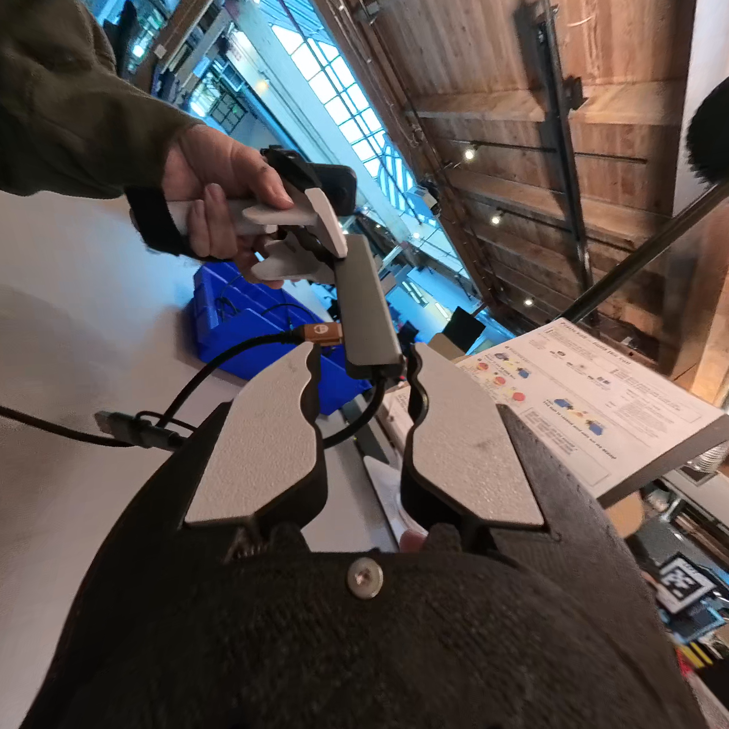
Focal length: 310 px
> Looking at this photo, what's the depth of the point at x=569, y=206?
From the viewpoint of this photo, the point at x=569, y=206 is 3.2 m away.
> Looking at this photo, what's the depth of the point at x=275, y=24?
From the viewpoint of this photo, the point at x=275, y=24 is 4.8 m away.
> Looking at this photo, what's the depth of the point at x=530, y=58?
From the viewpoint of this photo, the point at x=530, y=58 is 2.8 m away.
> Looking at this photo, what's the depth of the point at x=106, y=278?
From the viewpoint of this photo, the point at x=106, y=278 is 0.4 m away.
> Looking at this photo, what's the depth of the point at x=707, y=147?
From the viewpoint of this photo, the point at x=707, y=147 is 0.9 m away.
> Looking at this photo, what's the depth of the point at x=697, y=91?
From the viewpoint of this photo, the point at x=697, y=91 is 1.2 m away.
